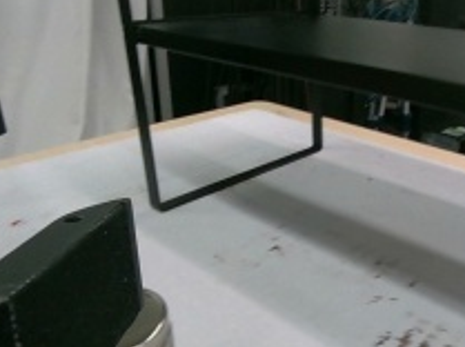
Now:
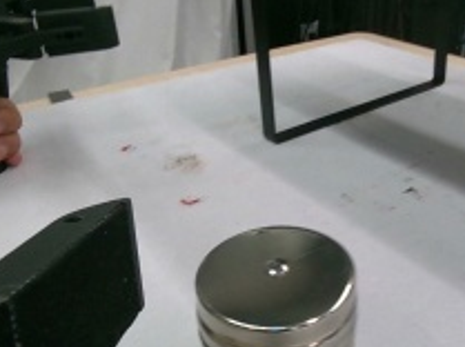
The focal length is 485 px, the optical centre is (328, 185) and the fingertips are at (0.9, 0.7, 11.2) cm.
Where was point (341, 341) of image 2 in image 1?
out of view
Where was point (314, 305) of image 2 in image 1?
[133, 340]
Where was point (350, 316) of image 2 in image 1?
[164, 345]
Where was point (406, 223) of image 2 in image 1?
[266, 277]
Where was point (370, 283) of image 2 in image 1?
[227, 330]
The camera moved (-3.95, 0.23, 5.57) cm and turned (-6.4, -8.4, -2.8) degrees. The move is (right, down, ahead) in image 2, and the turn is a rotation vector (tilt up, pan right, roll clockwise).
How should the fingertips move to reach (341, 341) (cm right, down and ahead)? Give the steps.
Same point in image 1: out of view, so can't triangulate
Estimated depth: about 12.0 cm
Right of the camera = (x - centre x) * depth / focal length = (341 - 328) * 12.0 / 485 = 0.3 cm
Down from the camera = (y - centre y) * depth / focal length = (341 - 185) * 12.0 / 485 = 3.9 cm
Offset = (right, down, depth) - fingertips = (0.3, 3.9, 12.0) - (0.9, 0.7, 11.2) = (-0.6, 3.2, 0.8) cm
If I closed now, would that point be between the fingertips? no
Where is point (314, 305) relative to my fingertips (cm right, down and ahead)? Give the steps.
Same point in image 1: (133, 340)
Lens distortion: small
With the camera's turn undone = (133, 340) rotated by (6.4, 8.4, 2.8) degrees = (210, 269)
Parallax in x = 210 - 314 = -104 px
Pixels from centre = 210 - 328 = -118 px
Depth = (focal length * move right - pixels from centre * move ahead) / parallax = (485 * (-3.95) - (-118) * 5.57) / (-104) = (-1915.75 - (-657.26)) / (-104) = -1258.49 / (-104) = 12.1 cm
Right of the camera = (x - centre x) * depth / focal length = (314 - 328) * 12.1 / 485 = -0.3 cm
Down from the camera = (y - centre y) * depth / focal length = (305 - 185) * 12.1 / 485 = 3.0 cm
Offset = (right, down, depth) - fingertips = (-0.3, 3.0, 12.1) - (0.9, 0.7, 11.2) = (-1.2, 2.3, 0.9) cm
If I closed now, would that point be between the fingertips? no
